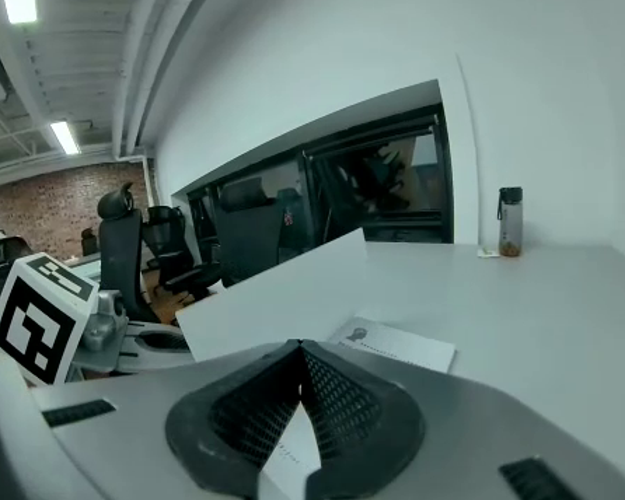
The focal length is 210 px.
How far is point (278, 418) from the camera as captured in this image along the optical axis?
8.2 cm

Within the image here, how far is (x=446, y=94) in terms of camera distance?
1.858ft

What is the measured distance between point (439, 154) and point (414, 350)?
94.8 centimetres

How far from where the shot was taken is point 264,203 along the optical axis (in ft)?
3.824

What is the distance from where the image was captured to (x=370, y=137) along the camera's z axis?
3.511 feet

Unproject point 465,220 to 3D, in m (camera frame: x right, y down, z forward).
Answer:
(0.541, -0.096, 0.658)

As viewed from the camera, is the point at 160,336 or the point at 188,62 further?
the point at 188,62

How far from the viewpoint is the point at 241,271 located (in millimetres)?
1259

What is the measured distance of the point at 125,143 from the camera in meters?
2.354

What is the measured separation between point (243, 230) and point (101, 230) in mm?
831

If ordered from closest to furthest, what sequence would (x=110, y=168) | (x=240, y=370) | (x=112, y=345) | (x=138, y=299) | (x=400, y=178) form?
1. (x=240, y=370)
2. (x=112, y=345)
3. (x=138, y=299)
4. (x=400, y=178)
5. (x=110, y=168)

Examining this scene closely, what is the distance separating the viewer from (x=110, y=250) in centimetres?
82.3

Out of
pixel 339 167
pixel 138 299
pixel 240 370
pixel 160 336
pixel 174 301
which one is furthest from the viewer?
pixel 174 301

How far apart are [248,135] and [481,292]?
1445mm

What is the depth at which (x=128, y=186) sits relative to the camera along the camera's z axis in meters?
0.774

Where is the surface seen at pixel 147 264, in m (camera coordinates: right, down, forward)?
(-2.433, 0.242, 2.644)

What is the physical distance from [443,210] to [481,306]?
74.6cm

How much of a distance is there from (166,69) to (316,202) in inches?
83.87

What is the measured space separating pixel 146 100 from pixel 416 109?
2545 mm

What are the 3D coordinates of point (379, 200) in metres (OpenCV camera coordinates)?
(0.423, -0.306, 1.291)

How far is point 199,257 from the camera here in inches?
121.55

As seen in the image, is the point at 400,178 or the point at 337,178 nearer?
the point at 400,178

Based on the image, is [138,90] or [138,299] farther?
[138,90]
